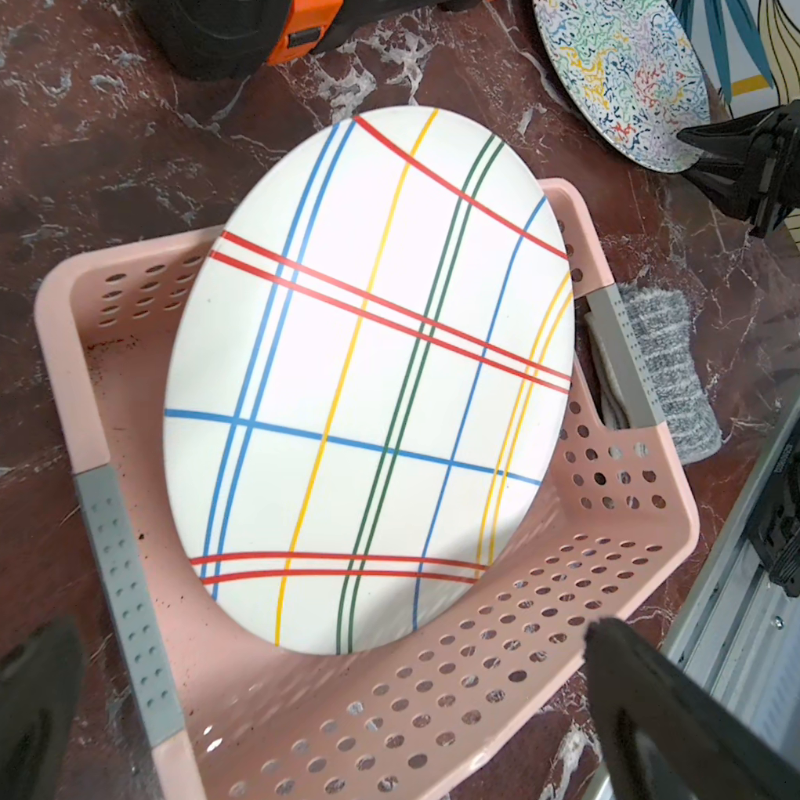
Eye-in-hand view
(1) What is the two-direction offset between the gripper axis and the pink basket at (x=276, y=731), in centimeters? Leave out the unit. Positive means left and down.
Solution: 2.4, 16.9
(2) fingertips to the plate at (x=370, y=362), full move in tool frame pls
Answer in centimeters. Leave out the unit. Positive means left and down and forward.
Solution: -1.9, 3.4, 16.0
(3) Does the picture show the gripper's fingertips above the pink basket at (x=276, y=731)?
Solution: yes
